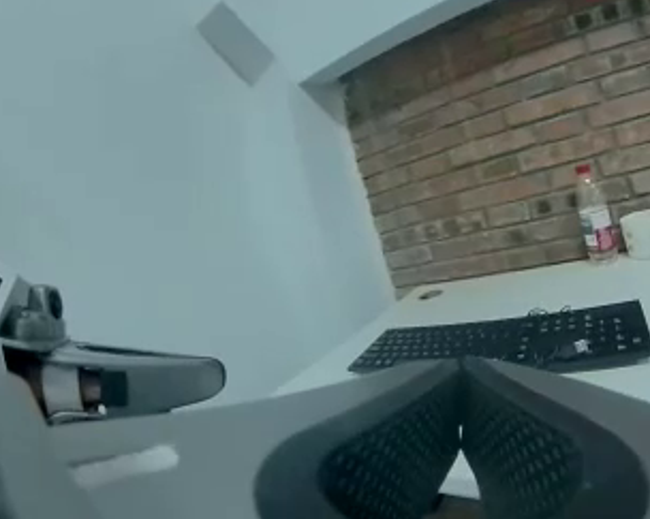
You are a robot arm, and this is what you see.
> Depth of pixel (356, 289) minus depth of the keyboard located at (509, 340)? Answer in a sentence.
The difference in camera distance, pixel (356, 289) minus the keyboard located at (509, 340), is 54.8 cm.
> Figure out whether pixel (480, 11) or pixel (315, 167) is nearer the camera. Answer in a sentence.
From the camera's viewpoint, the closer of pixel (315, 167) and pixel (480, 11) is pixel (480, 11).
> Of pixel (499, 293) and pixel (405, 203), which has the smaller depth? Answer in a sentence.
Of pixel (405, 203) and pixel (499, 293), the one nearer the lens is pixel (499, 293).
> how far away is pixel (206, 221) from the camera in this shot
Answer in a sentence.
The camera sees pixel (206, 221) at a depth of 84.6 cm.
> What is the depth value of pixel (458, 263)? Answer in a sentence.
Pixel (458, 263) appears at a camera distance of 82.5 cm.
